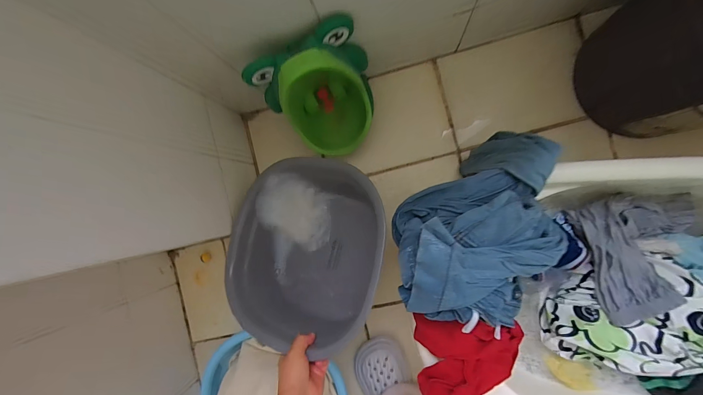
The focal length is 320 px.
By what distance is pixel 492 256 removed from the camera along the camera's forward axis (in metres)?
0.414

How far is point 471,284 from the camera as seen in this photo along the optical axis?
0.405 meters

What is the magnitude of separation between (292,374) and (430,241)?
25.3 cm

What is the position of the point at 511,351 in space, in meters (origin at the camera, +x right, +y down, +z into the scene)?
(0.258, 0.251, 0.520)

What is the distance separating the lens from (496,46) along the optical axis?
0.745 meters

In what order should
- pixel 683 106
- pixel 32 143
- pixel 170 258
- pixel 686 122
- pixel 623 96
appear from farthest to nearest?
pixel 170 258, pixel 623 96, pixel 686 122, pixel 683 106, pixel 32 143

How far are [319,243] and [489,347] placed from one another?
13.19 inches

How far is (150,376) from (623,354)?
0.972 metres

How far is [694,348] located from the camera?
496mm

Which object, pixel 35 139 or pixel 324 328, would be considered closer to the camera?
pixel 35 139

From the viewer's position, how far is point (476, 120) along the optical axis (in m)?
0.815

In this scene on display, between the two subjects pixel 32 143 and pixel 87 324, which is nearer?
pixel 32 143

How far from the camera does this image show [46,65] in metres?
0.356

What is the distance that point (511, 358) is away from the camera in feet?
1.692

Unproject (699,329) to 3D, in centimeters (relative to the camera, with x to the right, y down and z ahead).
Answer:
(52.7, 20.1, 49.3)

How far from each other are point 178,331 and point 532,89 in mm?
1060

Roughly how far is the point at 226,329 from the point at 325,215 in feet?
1.572

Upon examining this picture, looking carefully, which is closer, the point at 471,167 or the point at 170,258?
the point at 471,167

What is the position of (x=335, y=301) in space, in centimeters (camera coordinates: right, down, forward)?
(-3.0, 18.8, 56.8)

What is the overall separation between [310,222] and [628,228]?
0.548 meters

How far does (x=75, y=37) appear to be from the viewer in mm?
383

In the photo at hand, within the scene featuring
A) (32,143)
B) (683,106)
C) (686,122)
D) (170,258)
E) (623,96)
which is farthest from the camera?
(170,258)

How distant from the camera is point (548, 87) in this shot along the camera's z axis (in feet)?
2.406
